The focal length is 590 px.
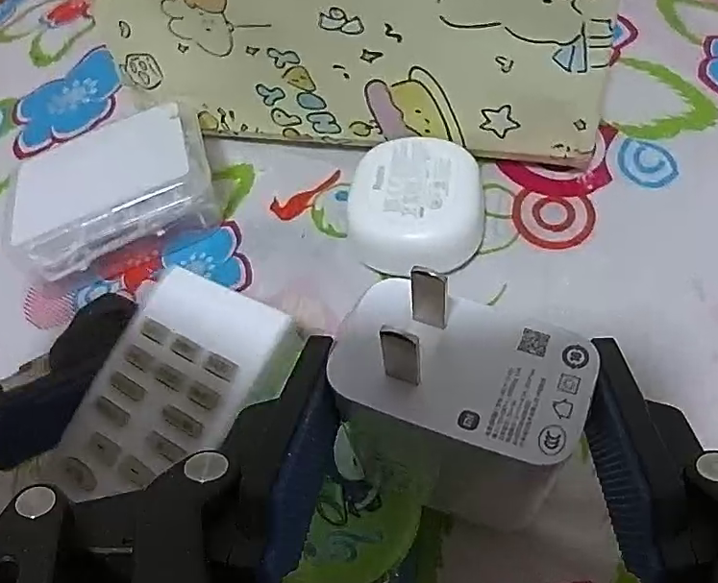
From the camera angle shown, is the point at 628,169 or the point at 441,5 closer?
the point at 441,5

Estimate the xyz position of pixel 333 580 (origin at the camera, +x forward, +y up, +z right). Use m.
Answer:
(0.135, -0.072, -0.009)

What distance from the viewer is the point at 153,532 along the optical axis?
0.072 m

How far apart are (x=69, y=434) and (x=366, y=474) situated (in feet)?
0.259

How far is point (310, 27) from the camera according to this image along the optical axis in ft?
0.597

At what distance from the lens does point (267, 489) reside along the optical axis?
0.082 m

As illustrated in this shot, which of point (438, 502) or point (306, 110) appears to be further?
point (306, 110)

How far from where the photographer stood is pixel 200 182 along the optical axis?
0.199 metres

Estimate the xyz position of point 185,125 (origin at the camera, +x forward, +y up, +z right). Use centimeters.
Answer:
(21.4, 6.1, -6.8)

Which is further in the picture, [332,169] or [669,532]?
[332,169]

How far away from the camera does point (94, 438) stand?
0.462 feet

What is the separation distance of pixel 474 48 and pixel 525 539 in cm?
14.4

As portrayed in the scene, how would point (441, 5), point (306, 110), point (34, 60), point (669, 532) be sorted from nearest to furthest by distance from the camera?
point (669, 532)
point (441, 5)
point (306, 110)
point (34, 60)

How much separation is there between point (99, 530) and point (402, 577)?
0.086 meters

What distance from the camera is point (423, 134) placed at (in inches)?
8.23

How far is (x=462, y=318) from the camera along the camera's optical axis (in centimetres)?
10.9

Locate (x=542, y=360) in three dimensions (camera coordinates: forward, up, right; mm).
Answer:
(101, -13, 32)

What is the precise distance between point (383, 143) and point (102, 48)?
22.8 cm

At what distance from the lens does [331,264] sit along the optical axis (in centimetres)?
20.1

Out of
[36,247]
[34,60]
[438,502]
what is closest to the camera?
[438,502]

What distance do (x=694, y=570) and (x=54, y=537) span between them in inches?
3.36

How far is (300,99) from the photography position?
0.211 m

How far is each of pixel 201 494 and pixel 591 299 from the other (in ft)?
0.455
